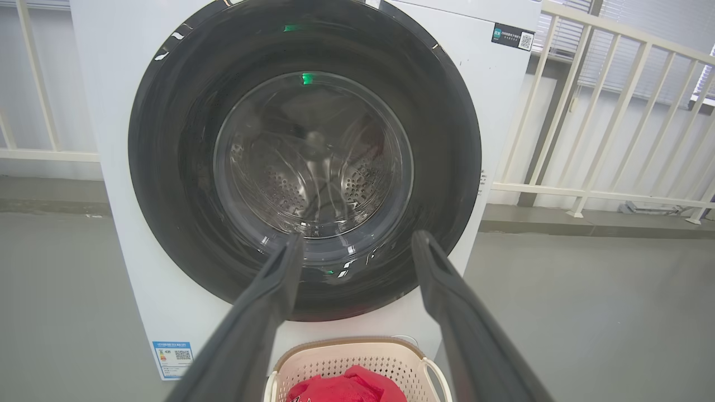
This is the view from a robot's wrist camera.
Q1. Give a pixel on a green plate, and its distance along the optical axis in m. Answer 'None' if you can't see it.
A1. None

Q2. Estimate depth: the point at [307, 364]. (Unit: m)
A2. 0.535 metres.

Q3. Point to the perforated steel drum. Answer 'None' if you can't see it.
A3. [313, 183]

